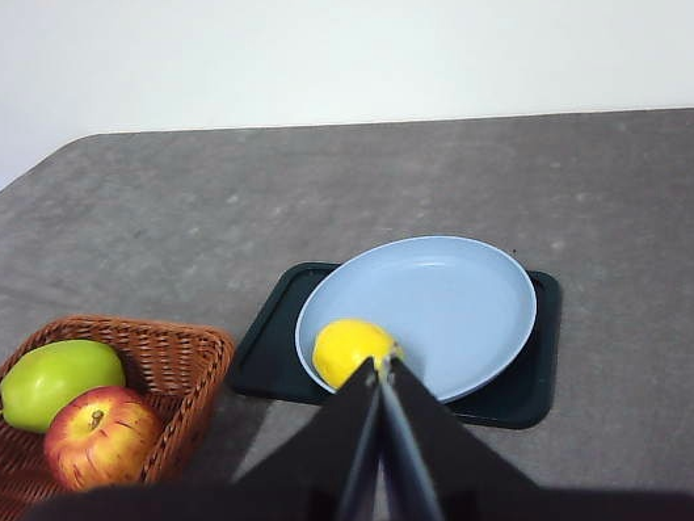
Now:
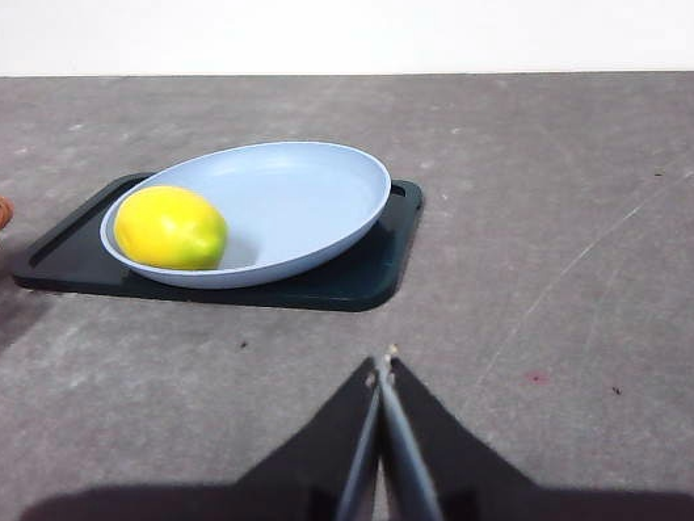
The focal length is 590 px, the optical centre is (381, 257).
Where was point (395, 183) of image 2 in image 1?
[533, 276]
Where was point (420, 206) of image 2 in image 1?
[559, 302]
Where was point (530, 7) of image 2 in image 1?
[650, 48]
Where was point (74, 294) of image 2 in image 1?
[280, 402]
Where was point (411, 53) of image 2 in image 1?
[526, 95]
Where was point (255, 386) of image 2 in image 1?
hidden
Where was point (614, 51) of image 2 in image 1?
out of view
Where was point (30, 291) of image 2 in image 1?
[245, 398]
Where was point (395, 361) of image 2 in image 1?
on the gripper
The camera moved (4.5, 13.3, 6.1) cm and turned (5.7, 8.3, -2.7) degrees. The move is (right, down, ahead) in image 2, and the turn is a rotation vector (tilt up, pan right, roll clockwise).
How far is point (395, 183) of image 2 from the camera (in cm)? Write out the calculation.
In image 1: (533, 276)
Lens distortion: small
Corrected for the turn = (533, 276) rotated by (-5.7, -8.3, 2.7) degrees = (443, 339)
Parallax in y = 339 - 183 = 156 px
Pixels from centre = 339 - 257 = 82 px
Depth = (focal length * move down - pixels from centre * move ahead) / parallax = (590 * 13.3 - 82 * 6.1) / 156 = (7847 - 500.2) / 156 = 7346.8 / 156 = 47.1 cm
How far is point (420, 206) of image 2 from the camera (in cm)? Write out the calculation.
In image 1: (559, 302)
Lens distortion: small
Corrected for the turn = (559, 302) rotated by (-5.7, -8.3, 2.7) degrees = (467, 366)
Parallax in y = 366 - 206 = 160 px
Pixels from centre = 366 - 257 = 109 px
Depth = (focal length * move down - pixels from centre * move ahead) / parallax = (590 * 13.3 - 109 * 6.1) / 160 = (7847 - 664.9) / 160 = 7182.1 / 160 = 44.9 cm
